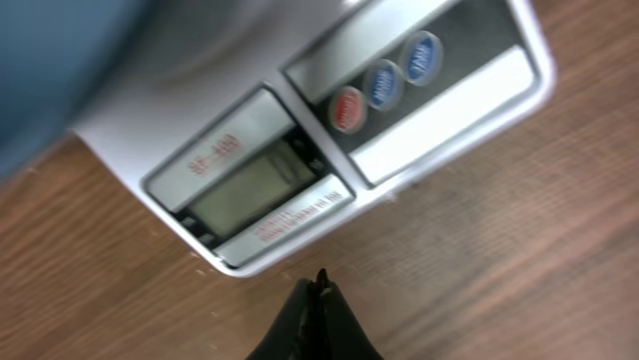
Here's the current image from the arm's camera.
From where the picture was taken, the point at (300, 43) is about 4 inches away.
The depth of the point at (179, 219) is 5 inches.
The distance separating the point at (281, 134) and the point at (63, 295) is roughly 7 inches.
Checking the point at (281, 134) against the point at (63, 295), the farther from the camera turns out to be the point at (63, 295).
The distance between the lens and the point at (276, 229) is 5 inches.
